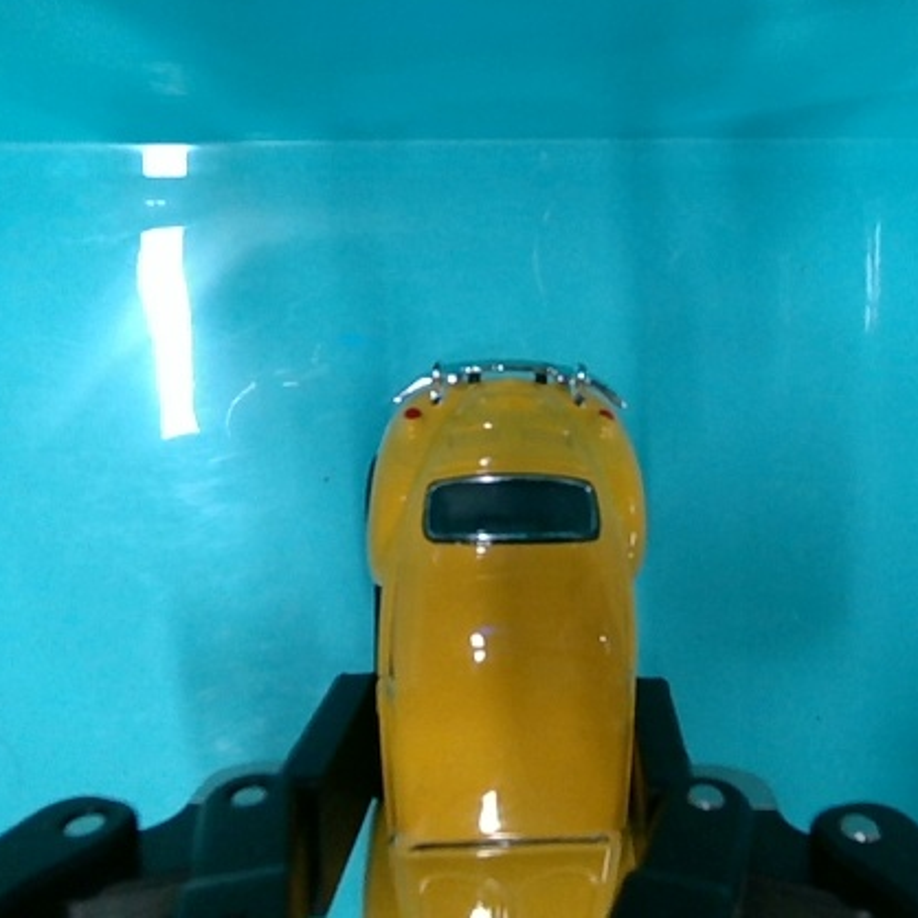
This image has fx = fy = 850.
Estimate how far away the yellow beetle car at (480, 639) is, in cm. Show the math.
Real span ≈ 3.9 cm
Endpoints: (378, 639), (635, 641)
Span in pixels = sqrt((635 - 378)^2 + (641 - 639)^2) = 257 px
Distance = focal length * real span / span in pixels = 850 * 3.9 / 257 = 12.9 cm
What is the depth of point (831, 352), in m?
0.192
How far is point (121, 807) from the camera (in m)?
0.111
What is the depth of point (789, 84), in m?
0.144
